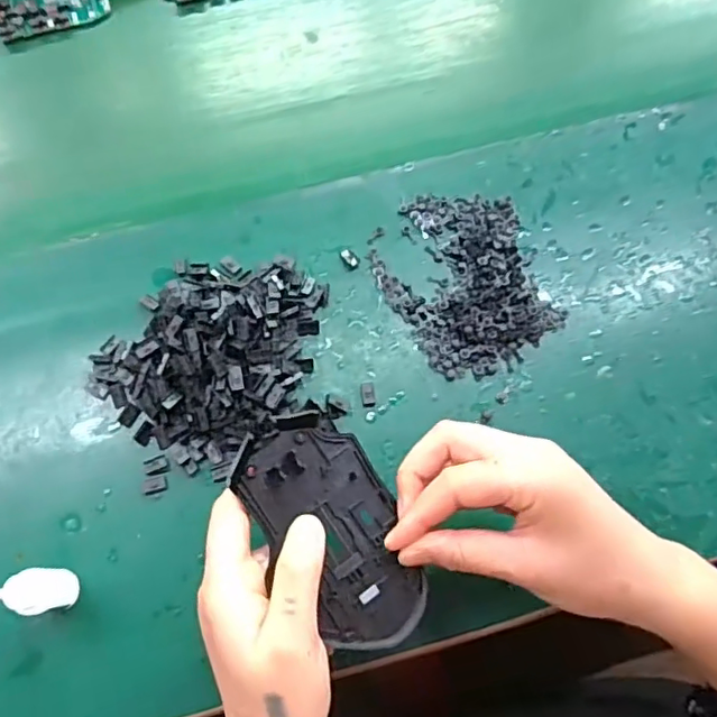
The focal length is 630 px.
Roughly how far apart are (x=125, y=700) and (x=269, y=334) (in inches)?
8.64

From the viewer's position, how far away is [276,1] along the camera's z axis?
20.04 inches

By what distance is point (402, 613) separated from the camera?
0.30 metres

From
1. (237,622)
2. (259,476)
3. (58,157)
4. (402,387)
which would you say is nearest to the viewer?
(237,622)

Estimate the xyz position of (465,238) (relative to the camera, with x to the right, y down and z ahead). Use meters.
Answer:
(0.068, -0.079, 0.427)

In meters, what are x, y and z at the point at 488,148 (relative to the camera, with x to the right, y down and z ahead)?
(0.089, -0.149, 0.459)

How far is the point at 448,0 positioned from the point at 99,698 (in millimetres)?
548

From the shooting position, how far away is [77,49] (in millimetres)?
474

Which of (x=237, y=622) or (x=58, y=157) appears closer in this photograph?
(x=237, y=622)

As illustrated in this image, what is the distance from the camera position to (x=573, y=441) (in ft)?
1.29

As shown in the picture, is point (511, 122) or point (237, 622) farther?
point (511, 122)

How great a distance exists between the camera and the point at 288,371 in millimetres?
378

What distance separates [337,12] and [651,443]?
39.8cm

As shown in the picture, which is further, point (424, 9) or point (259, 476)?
point (424, 9)

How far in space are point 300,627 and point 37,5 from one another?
19.78 inches

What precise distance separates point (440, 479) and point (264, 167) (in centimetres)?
26.3

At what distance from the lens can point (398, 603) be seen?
1.000ft

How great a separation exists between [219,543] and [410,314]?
7.55 inches

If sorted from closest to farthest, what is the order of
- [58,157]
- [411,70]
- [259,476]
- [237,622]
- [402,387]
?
1. [237,622]
2. [259,476]
3. [402,387]
4. [58,157]
5. [411,70]

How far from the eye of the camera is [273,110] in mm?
466

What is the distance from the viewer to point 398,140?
18.22 inches

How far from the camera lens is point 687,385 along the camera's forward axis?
0.41 meters

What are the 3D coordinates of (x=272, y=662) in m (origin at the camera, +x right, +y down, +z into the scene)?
(-0.039, 0.131, 0.266)
